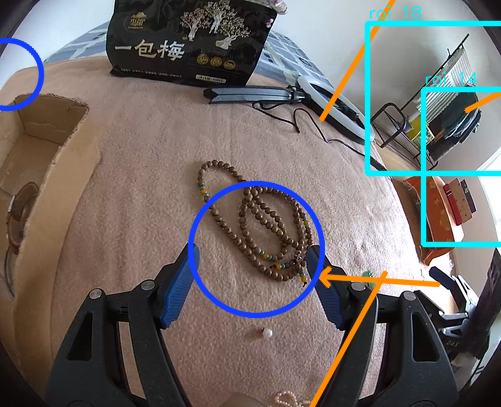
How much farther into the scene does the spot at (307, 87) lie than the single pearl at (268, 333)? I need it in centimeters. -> Around 24.0 cm deeper.
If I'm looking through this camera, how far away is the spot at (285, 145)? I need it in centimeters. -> The spot at (285, 145) sits about 26.4 cm away.
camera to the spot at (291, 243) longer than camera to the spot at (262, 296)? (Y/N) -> Y
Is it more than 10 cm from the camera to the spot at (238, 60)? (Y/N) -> Y
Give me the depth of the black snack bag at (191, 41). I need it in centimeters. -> About 19.0 cm.
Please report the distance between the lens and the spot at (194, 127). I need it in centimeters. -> Looks like 21.3 cm.
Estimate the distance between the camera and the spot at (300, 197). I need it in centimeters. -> I'd say 22.3 cm.
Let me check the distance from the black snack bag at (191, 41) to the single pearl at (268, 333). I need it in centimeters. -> About 34.6 cm apart.
